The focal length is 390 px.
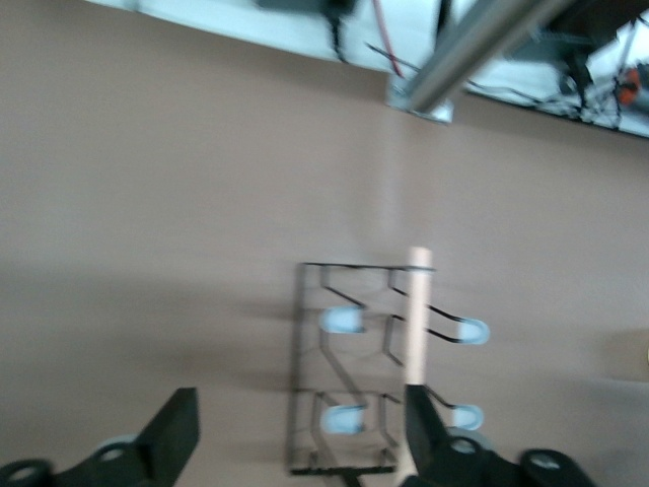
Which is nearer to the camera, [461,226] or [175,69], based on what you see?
[175,69]

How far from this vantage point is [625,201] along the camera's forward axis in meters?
0.519

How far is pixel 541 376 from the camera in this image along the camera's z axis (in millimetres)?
486

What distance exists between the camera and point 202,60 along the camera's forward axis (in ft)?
1.408

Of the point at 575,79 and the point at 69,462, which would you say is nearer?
the point at 69,462

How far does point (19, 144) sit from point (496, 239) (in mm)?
535

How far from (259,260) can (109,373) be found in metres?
0.191

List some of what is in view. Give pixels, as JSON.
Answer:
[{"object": "holder", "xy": [346, 321]}]

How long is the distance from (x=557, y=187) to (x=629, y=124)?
14.4 centimetres

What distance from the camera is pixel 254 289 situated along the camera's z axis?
428mm

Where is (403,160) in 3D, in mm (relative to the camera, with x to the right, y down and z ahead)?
(89, -103, 465)

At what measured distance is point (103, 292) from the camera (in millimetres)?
401

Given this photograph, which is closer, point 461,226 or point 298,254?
point 298,254

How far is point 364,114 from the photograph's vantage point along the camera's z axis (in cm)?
45.9

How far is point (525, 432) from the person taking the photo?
1.570 feet

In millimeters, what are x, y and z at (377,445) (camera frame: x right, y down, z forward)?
(57, 225, 444)

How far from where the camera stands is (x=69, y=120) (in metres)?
0.403

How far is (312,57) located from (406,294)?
29.5 cm
